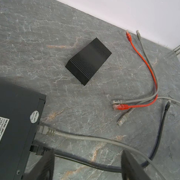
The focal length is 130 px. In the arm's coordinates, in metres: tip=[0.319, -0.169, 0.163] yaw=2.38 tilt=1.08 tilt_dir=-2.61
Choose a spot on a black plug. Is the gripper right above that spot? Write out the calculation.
Black plug: pixel (40, 149)
Going straight down, the gripper lands at: (43, 165)
Offset right in the image ≈ -0.011 m
Offset up in the image ≈ 0.021 m
Image right, in the arm's axes = (cos(yaw), sin(yaw)) = (cos(2.38), sin(2.38)) = (-0.724, 0.690)
Image up, in the arm's axes = (-sin(yaw), cos(yaw)) = (-0.690, -0.724)
Move = offset right * image right + offset up * image up = -0.011 * (-0.724, 0.690) + 0.021 * (-0.690, -0.724) = (-0.007, -0.023) m
New position = tip + move = (0.319, -0.169) + (-0.007, -0.023) = (0.312, -0.192) m
Distance to move = sqrt((-0.007)^2 + (-0.023)^2) = 0.024 m
Lined up (within 0.02 m)? 0.024 >= 0.02, so no
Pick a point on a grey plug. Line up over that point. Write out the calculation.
Grey plug: pixel (46, 131)
Going straight down, the gripper lands at: (43, 165)
Offset right in the image ≈ -0.004 m
Offset up in the image ≈ 0.050 m
Image right, in the arm's axes = (cos(yaw), sin(yaw)) = (cos(2.38), sin(2.38)) = (-0.724, 0.690)
Image up, in the arm's axes = (-sin(yaw), cos(yaw)) = (-0.690, -0.724)
Move = offset right * image right + offset up * image up = -0.004 * (-0.724, 0.690) + 0.050 * (-0.690, -0.724) = (-0.032, -0.039) m
New position = tip + move = (0.319, -0.169) + (-0.032, -0.039) = (0.287, -0.208) m
Distance to move = sqrt((-0.032)^2 + (-0.039)^2) = 0.050 m
Lined up before moving (within 0.02 m)? 0.050 >= 0.02, so no
